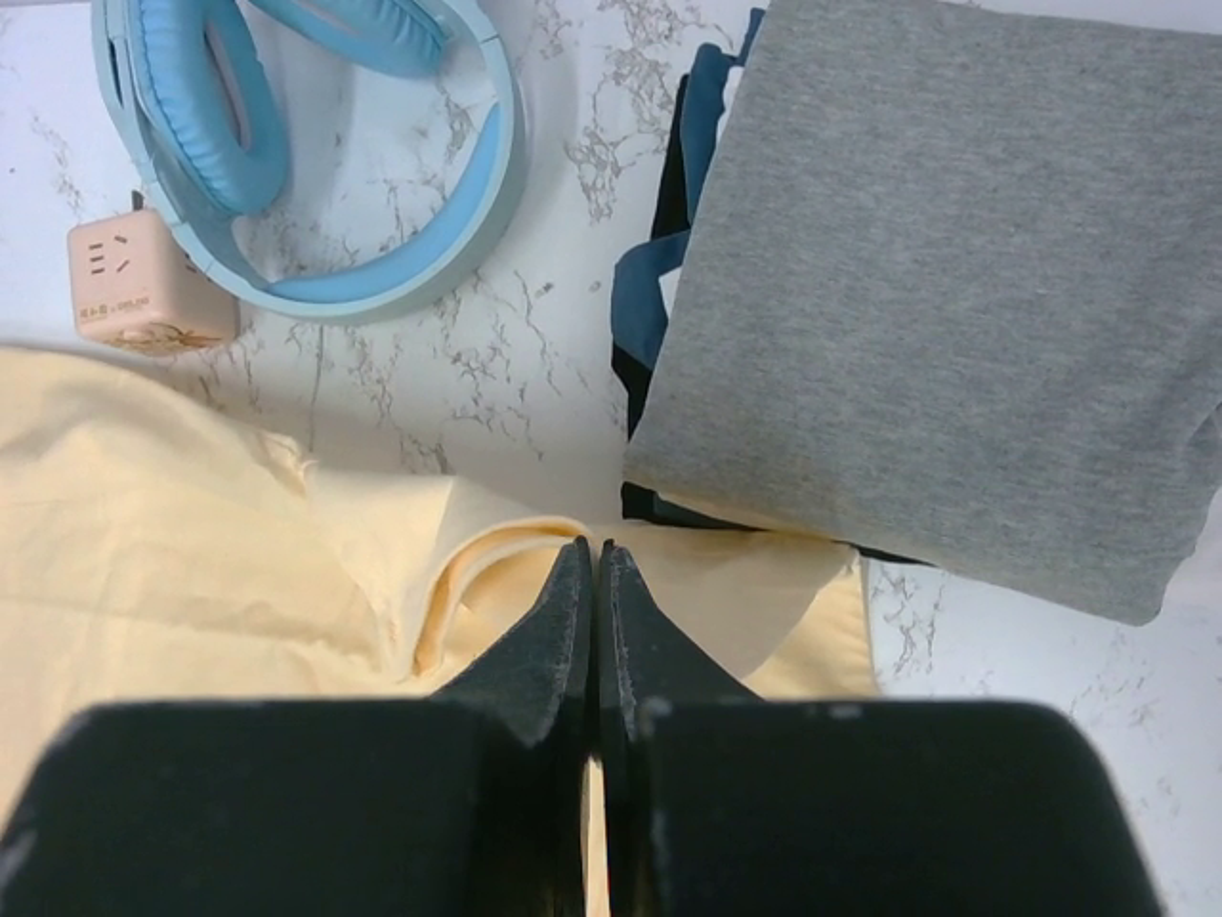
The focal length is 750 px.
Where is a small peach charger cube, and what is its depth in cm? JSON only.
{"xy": [132, 281], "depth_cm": 36.2}
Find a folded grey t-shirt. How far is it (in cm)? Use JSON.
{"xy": [957, 289], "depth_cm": 24.9}
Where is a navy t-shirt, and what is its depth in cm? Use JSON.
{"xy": [652, 289], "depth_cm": 33.8}
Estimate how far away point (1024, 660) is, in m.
0.332
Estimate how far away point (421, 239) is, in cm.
35.8
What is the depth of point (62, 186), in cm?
44.2
